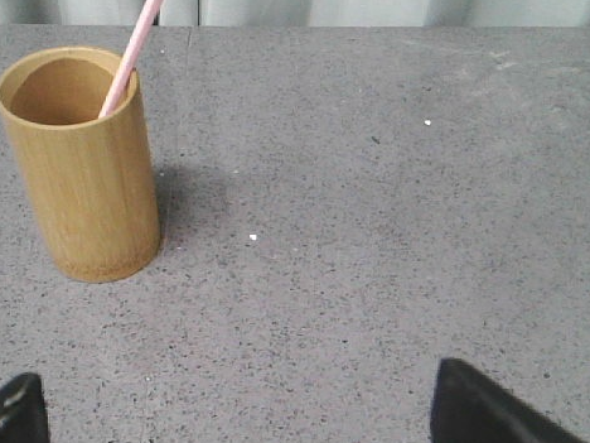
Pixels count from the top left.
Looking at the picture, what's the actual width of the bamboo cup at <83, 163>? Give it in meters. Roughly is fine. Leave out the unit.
0.07
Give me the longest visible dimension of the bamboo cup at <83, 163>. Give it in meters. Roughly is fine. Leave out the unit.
0.14
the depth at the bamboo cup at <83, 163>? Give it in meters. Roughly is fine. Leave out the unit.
0.33
